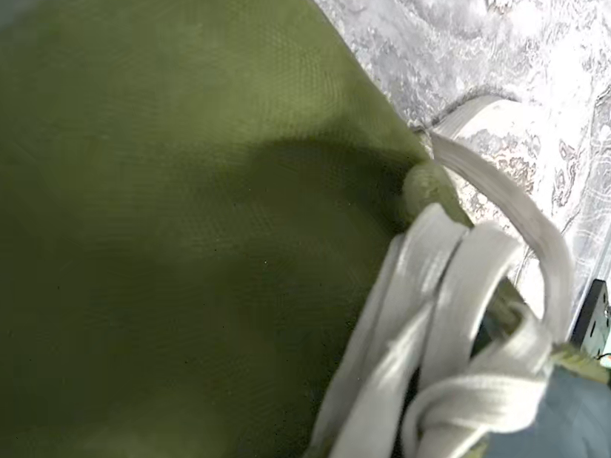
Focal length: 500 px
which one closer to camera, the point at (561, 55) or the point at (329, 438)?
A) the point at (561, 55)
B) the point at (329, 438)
B
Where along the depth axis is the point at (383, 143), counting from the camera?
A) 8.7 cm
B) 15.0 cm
B
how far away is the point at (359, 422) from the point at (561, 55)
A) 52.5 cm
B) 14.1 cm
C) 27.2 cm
C
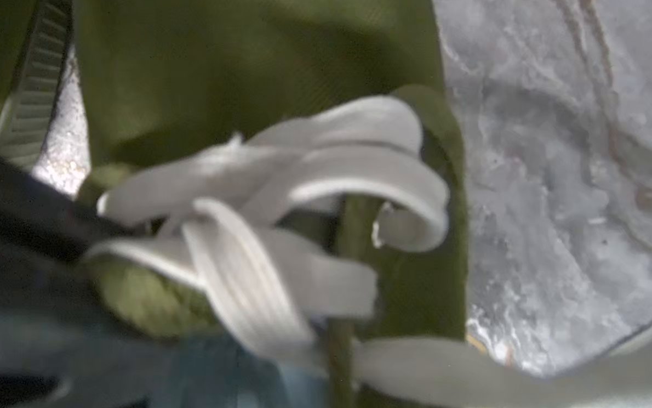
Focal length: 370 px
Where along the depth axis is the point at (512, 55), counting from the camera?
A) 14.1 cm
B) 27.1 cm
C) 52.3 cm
A
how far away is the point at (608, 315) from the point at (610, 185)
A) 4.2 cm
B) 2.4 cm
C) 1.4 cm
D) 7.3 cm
A
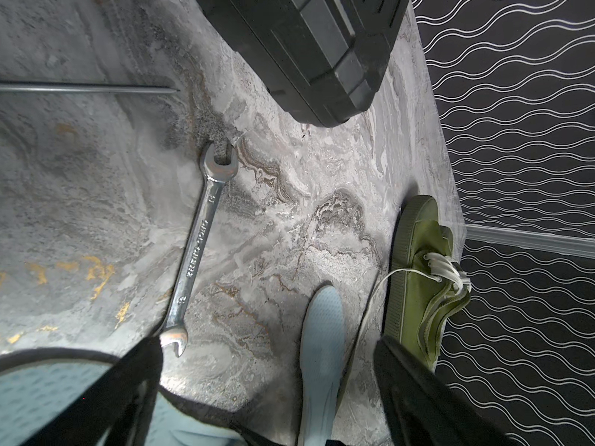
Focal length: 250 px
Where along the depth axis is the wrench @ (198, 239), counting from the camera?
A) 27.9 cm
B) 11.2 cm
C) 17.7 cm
C
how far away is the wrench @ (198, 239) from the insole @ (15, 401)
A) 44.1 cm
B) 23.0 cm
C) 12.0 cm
C
